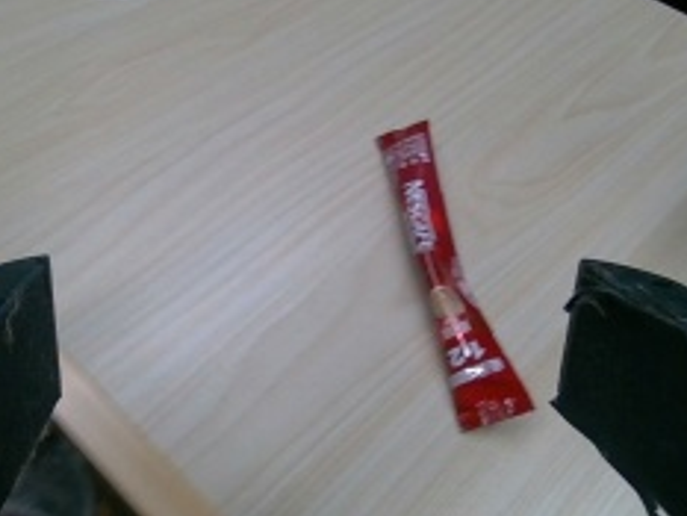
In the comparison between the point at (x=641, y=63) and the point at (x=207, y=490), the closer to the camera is the point at (x=207, y=490).
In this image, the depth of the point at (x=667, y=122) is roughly 37.6 cm.
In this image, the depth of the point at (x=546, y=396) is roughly 26.3 cm.
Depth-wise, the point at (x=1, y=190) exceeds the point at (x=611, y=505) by 3.9 cm.
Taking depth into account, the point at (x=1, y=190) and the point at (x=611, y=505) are 28.4 cm apart.
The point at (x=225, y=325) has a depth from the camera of 25.8 cm.
